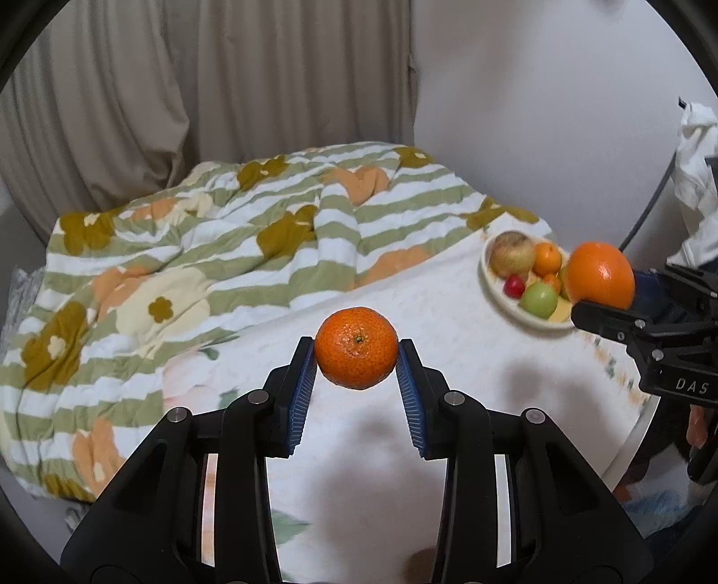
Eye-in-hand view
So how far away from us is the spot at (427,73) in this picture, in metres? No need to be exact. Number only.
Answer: 1.03
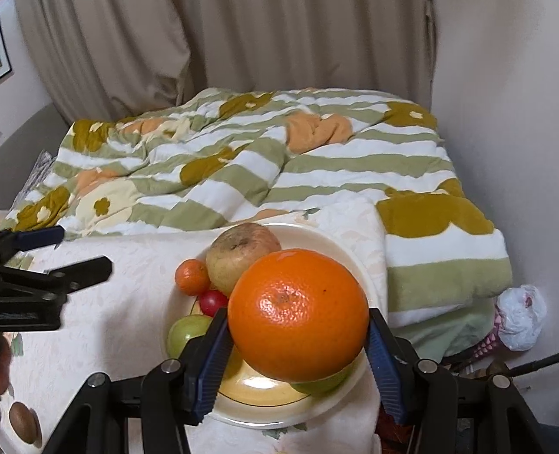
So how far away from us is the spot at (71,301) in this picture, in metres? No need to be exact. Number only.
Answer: 0.30
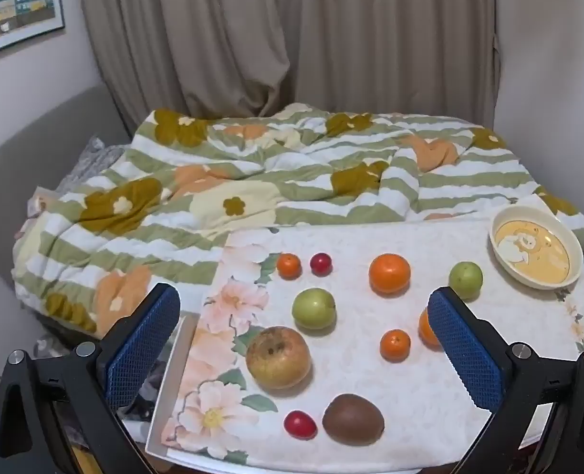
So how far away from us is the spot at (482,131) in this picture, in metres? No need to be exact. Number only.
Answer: 1.07
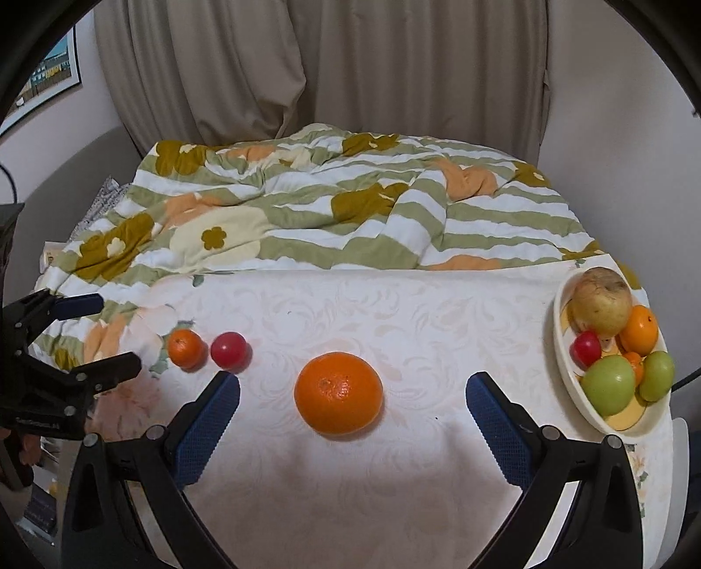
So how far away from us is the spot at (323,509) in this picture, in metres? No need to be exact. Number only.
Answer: 0.14
